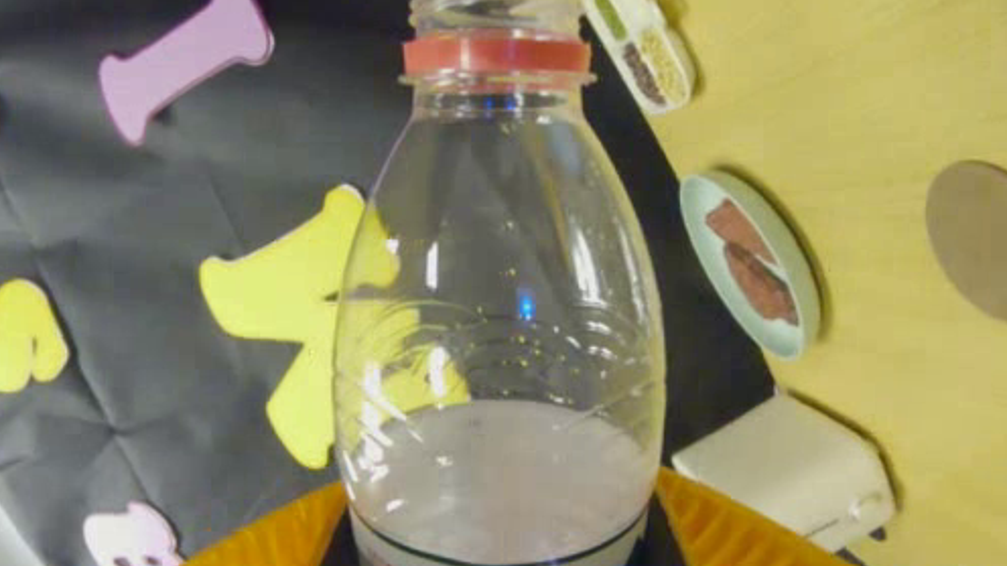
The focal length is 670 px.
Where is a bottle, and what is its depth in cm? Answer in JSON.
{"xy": [502, 390], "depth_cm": 9.8}
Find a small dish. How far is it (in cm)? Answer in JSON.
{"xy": [772, 325], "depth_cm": 64.9}
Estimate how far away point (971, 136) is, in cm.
29.6
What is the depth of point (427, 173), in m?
0.104
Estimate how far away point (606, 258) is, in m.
0.104
